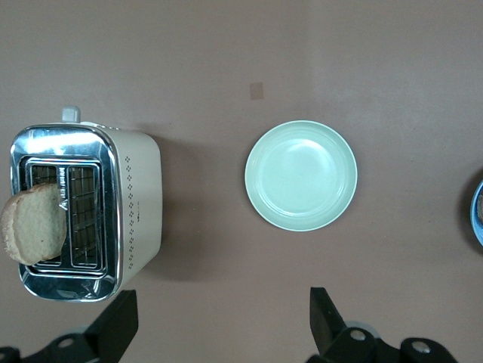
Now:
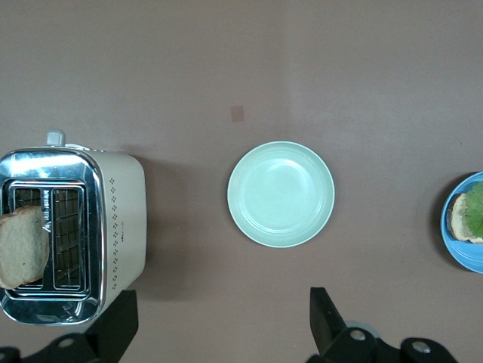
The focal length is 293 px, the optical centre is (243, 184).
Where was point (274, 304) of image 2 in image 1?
[290, 288]
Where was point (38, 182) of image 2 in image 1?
[54, 159]
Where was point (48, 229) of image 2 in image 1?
[65, 207]
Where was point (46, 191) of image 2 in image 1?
[62, 169]
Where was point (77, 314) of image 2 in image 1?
[95, 292]
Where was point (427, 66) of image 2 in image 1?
[467, 38]
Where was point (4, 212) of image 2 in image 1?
[22, 189]
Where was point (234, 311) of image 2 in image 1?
[249, 293]
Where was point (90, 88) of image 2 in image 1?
[105, 63]
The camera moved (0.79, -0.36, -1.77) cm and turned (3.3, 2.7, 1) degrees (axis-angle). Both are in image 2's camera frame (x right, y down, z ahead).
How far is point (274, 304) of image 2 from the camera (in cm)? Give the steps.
Same point in image 1: (290, 288)
Lens distortion: small
Corrected for the turn = (290, 288) rotated by (-3.3, -2.7, -1) degrees = (279, 306)
Parallax in x = 279 - 274 = 5 px, too small to triangulate
Depth by eye ≈ 57.9 cm
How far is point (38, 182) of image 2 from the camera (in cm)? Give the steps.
Same point in image 1: (54, 159)
Lens distortion: small
Corrected for the turn = (54, 159) rotated by (-3.3, -2.7, -1) degrees = (34, 179)
Parallax in x = 34 - 38 = -4 px, too small to triangulate
Depth by eye ≈ 38.9 cm
